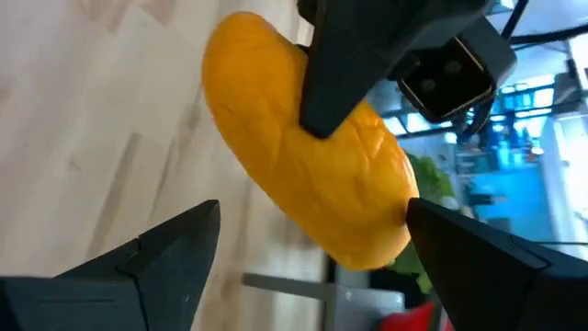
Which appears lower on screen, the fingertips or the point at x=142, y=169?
the fingertips
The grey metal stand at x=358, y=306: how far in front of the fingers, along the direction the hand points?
around 16.2 centimetres
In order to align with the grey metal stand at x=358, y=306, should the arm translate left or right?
right
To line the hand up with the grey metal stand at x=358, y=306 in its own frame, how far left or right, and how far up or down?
right: 6.4 centimetres, down: 21.2 centimetres
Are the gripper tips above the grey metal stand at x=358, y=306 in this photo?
yes
